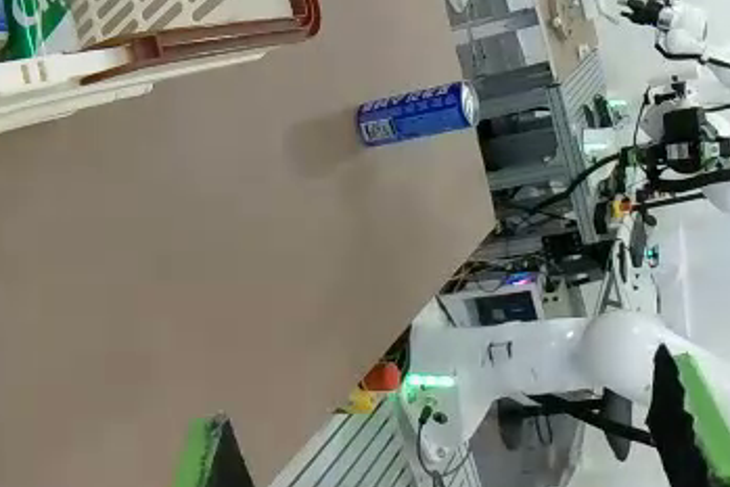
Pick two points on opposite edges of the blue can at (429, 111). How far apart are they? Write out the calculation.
Real span ≈ 13.6 cm
Endpoints: (357, 126), (476, 102)
Span in pixels = √((476 - 357)² + (126 - 102)²) = 121 px
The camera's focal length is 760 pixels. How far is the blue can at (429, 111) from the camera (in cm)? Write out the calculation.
Distance = focal length × real span / span in pixels = 760 × 13.6 / 121 = 85.4 cm
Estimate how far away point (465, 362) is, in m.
1.097
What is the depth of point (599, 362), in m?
0.969
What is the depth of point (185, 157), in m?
0.582
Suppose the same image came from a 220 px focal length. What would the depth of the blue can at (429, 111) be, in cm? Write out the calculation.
Distance = focal length × real span / span in pixels = 220 × 13.6 / 121 = 24.7 cm
